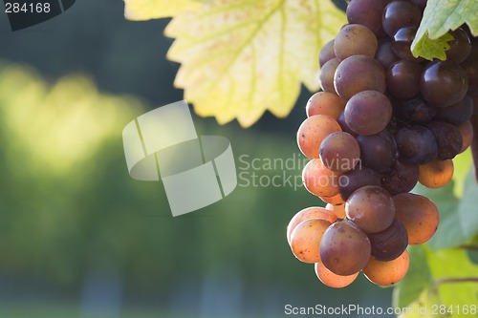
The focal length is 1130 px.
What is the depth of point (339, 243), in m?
0.318
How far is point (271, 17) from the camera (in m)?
0.447
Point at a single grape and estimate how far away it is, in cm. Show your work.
Position in the image: (344, 248)
Edge pixels: (340, 222), (349, 274)
Size in pixels = √((349 − 340)² + (274 − 222)²) = 53 px
Physical size ≈ 1.5 cm
Depth = focal length × physical size ÷ size in pixels = 1130 × 1.5 ÷ 53 = 32.0 cm
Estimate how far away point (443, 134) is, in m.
0.341
